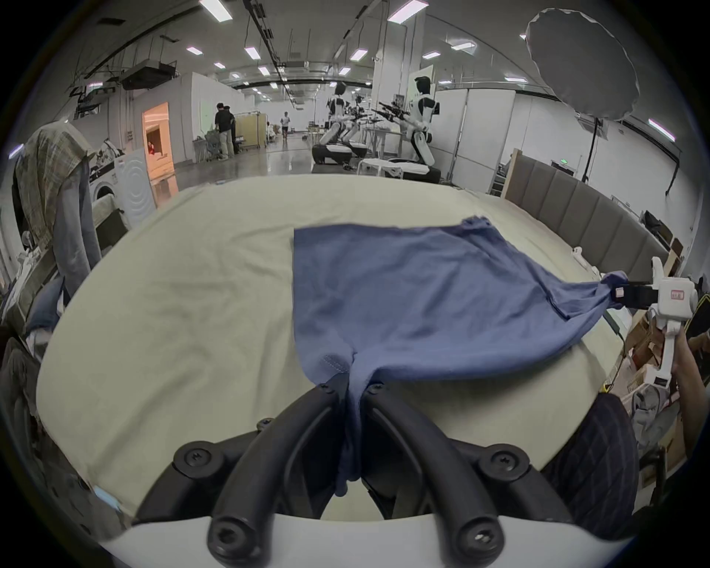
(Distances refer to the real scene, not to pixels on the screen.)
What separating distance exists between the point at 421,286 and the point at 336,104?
3.825m

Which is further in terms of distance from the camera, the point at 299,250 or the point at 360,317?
the point at 299,250

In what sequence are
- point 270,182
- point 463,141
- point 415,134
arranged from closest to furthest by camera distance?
point 270,182
point 415,134
point 463,141

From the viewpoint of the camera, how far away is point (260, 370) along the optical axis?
0.221 metres

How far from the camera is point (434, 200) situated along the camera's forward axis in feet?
2.580

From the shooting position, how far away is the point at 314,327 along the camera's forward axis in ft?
0.875

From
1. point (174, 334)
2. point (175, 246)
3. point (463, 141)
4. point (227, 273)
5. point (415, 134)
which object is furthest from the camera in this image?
point (463, 141)

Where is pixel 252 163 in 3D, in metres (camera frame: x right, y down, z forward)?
(-2.269, -2.693, 3.800)

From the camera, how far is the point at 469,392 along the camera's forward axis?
18.3cm

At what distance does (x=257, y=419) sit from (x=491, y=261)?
1.668 feet

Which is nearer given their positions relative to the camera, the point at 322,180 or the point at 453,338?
the point at 453,338

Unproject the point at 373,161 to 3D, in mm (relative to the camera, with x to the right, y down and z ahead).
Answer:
(151, -1017, 1527)

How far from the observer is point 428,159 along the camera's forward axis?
2339 mm

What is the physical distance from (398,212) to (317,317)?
0.474m

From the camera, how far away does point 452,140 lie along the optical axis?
2.833 m

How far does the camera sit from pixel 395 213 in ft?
1.997

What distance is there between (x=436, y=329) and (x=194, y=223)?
26.62 inches

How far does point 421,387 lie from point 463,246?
15.07 inches

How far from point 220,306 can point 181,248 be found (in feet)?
0.882

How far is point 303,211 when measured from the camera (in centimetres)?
56.0

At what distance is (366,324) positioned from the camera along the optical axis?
0.281 meters

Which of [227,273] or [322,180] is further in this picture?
[322,180]

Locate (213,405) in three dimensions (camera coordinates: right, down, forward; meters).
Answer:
(-0.162, 0.138, 0.178)
